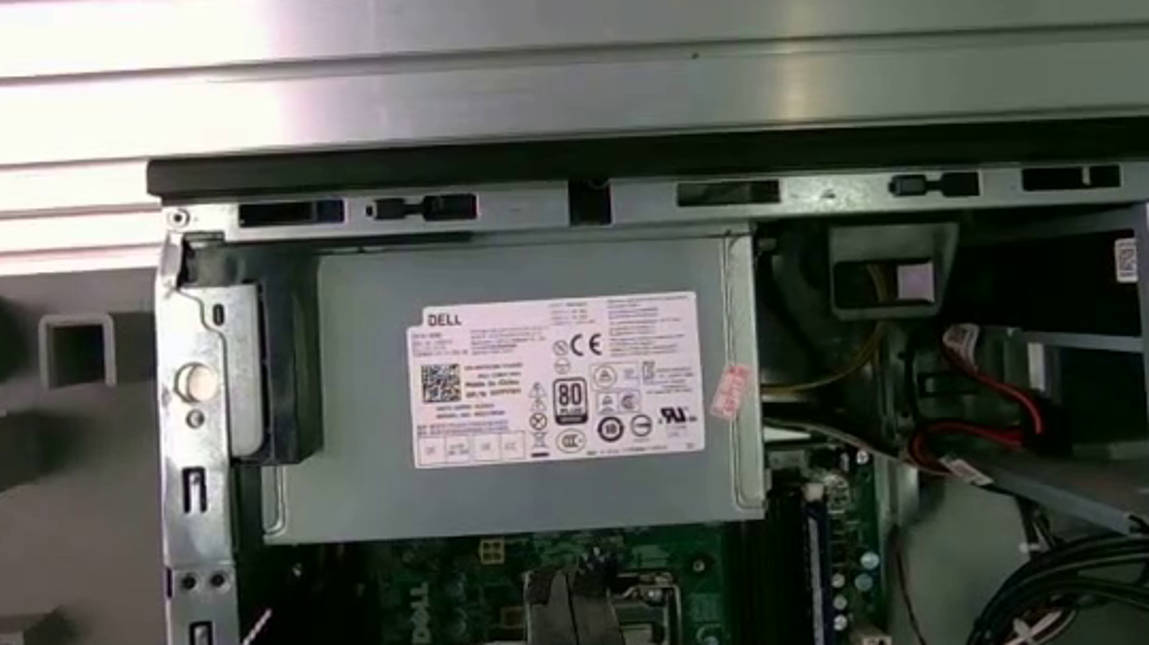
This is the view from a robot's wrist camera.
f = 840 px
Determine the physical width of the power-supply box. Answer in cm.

7.5 cm, roughly.

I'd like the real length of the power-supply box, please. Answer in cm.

Probably 11.4 cm.

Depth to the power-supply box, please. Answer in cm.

It's about 22.3 cm away.

